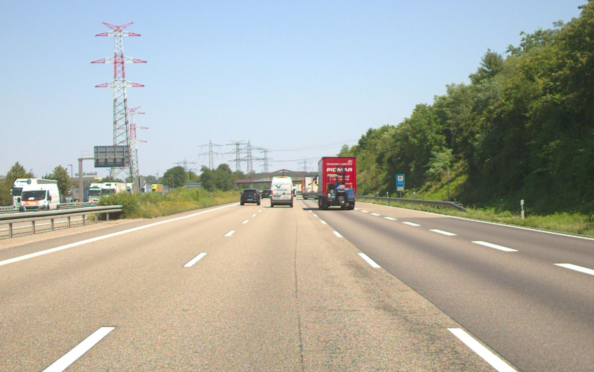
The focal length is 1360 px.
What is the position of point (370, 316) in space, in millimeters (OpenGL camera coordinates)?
(910, -1605, -16876)

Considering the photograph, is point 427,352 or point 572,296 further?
point 572,296

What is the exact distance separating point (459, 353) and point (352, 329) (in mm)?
2503

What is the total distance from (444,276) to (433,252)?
9.38 metres

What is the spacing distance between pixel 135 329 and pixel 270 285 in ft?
22.9

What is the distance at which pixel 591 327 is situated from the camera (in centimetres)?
1543

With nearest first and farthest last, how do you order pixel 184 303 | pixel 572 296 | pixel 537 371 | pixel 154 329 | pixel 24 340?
pixel 537 371
pixel 24 340
pixel 154 329
pixel 184 303
pixel 572 296

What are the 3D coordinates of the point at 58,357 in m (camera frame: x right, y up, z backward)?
(-2.21, -1.58, -12.58)

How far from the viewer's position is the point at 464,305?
18400mm

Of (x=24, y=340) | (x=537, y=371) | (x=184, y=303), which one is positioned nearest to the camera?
(x=537, y=371)

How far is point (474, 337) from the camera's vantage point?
14.4 m

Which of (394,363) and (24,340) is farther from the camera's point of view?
(24,340)

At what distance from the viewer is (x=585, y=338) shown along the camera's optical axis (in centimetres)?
1433

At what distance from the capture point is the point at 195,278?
2398 centimetres

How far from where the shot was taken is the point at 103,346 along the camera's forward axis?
13439 millimetres

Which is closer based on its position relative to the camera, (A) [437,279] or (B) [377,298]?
(B) [377,298]

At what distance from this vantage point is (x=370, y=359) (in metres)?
12.5

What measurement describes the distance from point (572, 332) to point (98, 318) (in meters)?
5.65

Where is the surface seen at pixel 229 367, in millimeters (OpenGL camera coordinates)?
(-598, -1590, -11957)

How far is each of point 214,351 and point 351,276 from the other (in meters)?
11.6

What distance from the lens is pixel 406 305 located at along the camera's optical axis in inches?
725

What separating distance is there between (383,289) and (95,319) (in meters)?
6.10

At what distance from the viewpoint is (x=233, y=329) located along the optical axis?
15203 millimetres
